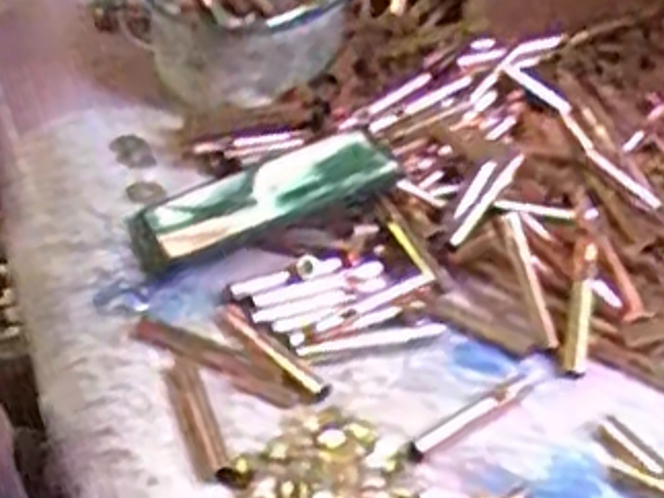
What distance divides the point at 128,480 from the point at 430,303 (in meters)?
0.21

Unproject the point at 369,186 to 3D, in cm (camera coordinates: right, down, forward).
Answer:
(2.3, -3.9, 73.9)

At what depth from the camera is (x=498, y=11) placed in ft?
2.95

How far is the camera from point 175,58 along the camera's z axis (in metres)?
0.84

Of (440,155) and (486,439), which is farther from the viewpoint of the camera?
(440,155)

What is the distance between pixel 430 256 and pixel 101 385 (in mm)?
212

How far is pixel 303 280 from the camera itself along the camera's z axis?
69.6cm

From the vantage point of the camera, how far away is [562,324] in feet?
2.26

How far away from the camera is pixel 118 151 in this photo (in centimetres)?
81.5

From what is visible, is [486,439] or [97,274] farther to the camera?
[97,274]

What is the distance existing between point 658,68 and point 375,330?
0.39 meters

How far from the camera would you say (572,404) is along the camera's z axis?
0.65 meters

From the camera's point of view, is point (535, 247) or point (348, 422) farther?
point (535, 247)

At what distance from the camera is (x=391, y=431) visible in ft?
2.00

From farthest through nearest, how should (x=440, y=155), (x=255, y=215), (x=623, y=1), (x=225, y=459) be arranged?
1. (x=623, y=1)
2. (x=440, y=155)
3. (x=255, y=215)
4. (x=225, y=459)

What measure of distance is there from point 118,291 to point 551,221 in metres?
0.26

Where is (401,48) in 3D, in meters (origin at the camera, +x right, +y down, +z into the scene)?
(0.050, -0.145, 0.862)

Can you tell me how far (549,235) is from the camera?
0.73 m

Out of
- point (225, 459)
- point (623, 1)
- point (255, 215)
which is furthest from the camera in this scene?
point (623, 1)

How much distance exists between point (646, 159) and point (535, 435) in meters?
0.27

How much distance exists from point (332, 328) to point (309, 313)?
0.02 metres

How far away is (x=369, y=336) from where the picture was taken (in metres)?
0.67

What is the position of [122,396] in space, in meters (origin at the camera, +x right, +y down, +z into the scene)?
(-0.109, 0.076, 0.621)
